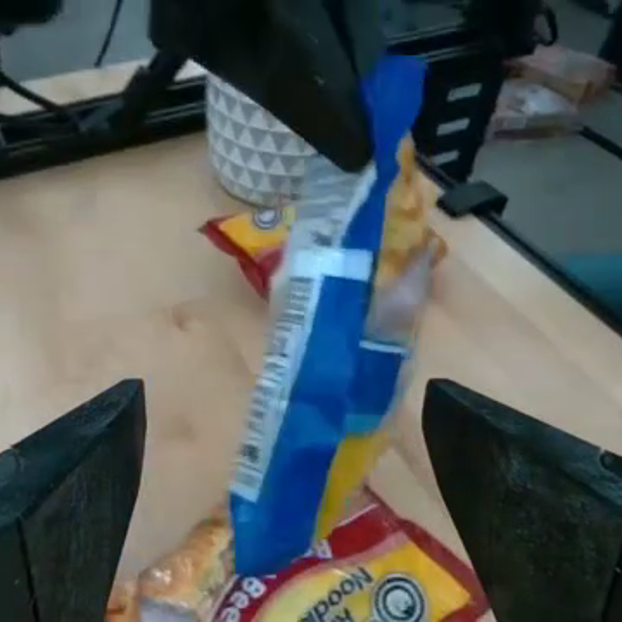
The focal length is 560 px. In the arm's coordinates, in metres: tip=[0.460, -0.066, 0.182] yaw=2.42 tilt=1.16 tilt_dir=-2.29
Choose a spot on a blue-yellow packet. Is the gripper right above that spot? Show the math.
Blue-yellow packet: at (332, 377)
Going straight down, the gripper lands at: (283, 514)
Error right in the picture ≈ 0.012 m
Error up in the picture ≈ 0.023 m
Picture right, in the arm's axes = (cos(yaw), sin(yaw)) = (cos(2.42), sin(2.42)) = (-0.751, 0.661)
Picture up, in the arm's axes = (-sin(yaw), cos(yaw)) = (-0.661, -0.751)
Move = error right * picture right + error up * picture up = 0.012 * (-0.751, 0.661) + 0.023 * (-0.661, -0.751) = (-0.024, -0.009) m
Goal = tip + move = (0.460, -0.066) + (-0.024, -0.009) = (0.436, -0.075) m
Distance to move = sqrt((-0.024)^2 + (-0.009)^2) = 0.026 m
Lined up (within 0.02 m)? 0.026 >= 0.02, so no
